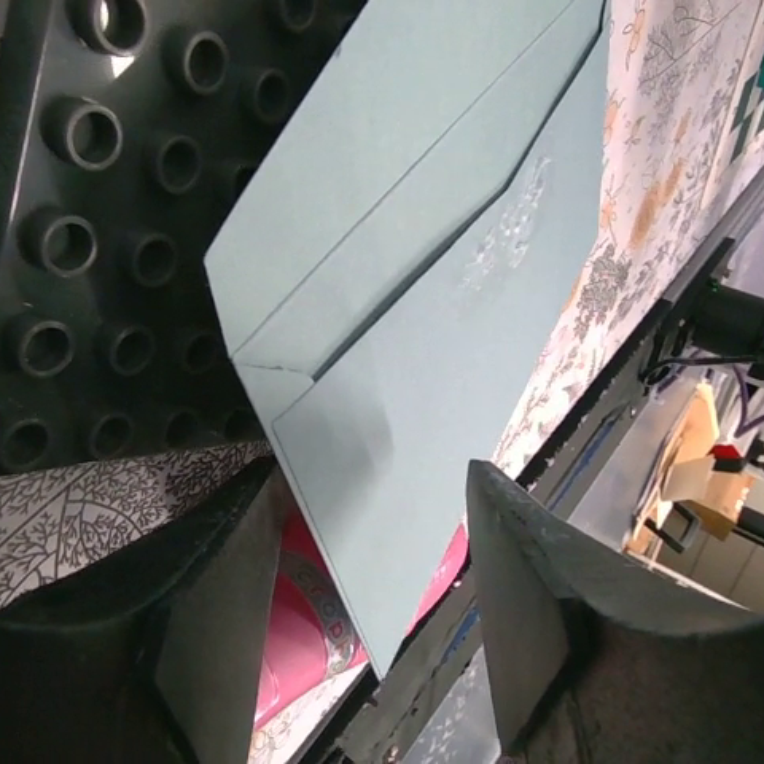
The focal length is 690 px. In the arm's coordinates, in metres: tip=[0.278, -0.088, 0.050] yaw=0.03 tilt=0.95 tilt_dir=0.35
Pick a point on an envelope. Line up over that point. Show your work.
Envelope: at (401, 247)
Where the gripper would land: (365, 471)
Gap right in the picture ≈ 0.025 m
Gap up in the picture ≈ 0.041 m
Picture right, in the arm's axes = (cos(yaw), sin(yaw)) = (cos(0.03), sin(0.03)) = (1.000, 0.030)
Picture up, in the arm's axes = (-sin(yaw), cos(yaw)) = (-0.030, 1.000)
Move = gap right × picture right + gap up × picture up = 0.025 × (1.000, 0.030) + 0.041 × (-0.030, 1.000) = (0.024, 0.042) m
Goal = tip + move = (0.278, -0.088) + (0.024, 0.042) = (0.302, -0.046) m
Distance to move = √(0.024² + 0.042²) = 0.048 m
Already lined up (within 0.02 m)? 0.048 ≥ 0.02, so no
